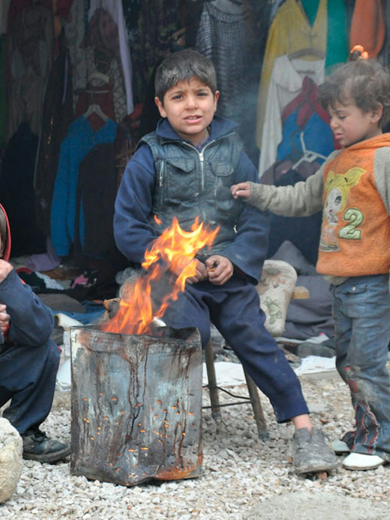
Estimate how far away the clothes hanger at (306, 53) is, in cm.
560.9
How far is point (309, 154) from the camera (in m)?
5.723
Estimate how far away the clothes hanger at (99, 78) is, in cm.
644.5
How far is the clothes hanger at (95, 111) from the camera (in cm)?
653.1
